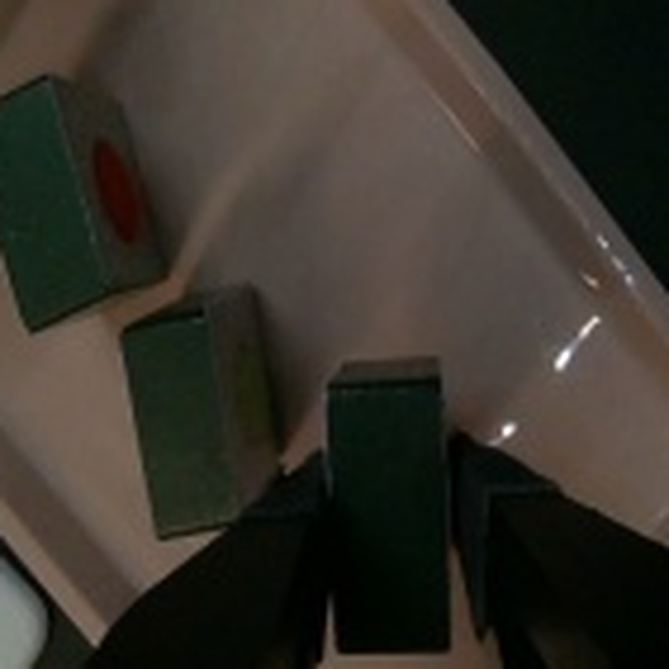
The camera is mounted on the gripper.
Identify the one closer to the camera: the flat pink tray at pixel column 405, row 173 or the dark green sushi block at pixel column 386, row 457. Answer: The dark green sushi block, by the look of it.
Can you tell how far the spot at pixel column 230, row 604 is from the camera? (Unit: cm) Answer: 8.8 cm from the camera.
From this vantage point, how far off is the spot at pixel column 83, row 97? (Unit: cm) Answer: The camera is 16.6 cm from the spot at pixel column 83, row 97.
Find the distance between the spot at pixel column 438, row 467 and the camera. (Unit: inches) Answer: Close to 4.7 in.
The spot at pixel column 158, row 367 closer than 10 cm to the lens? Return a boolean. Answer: false
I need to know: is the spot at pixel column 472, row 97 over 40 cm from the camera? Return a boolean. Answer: false
